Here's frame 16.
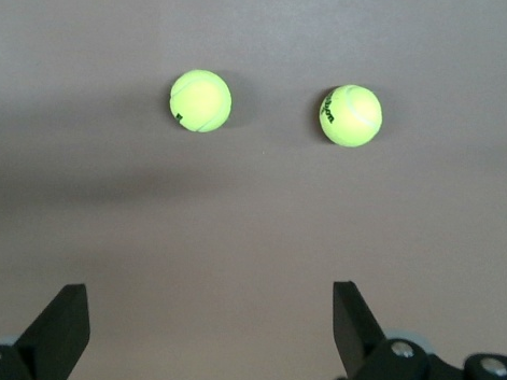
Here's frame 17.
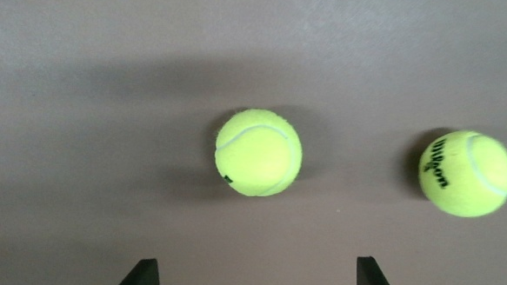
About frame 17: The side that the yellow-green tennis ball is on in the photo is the right.
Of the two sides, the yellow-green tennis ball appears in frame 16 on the right.
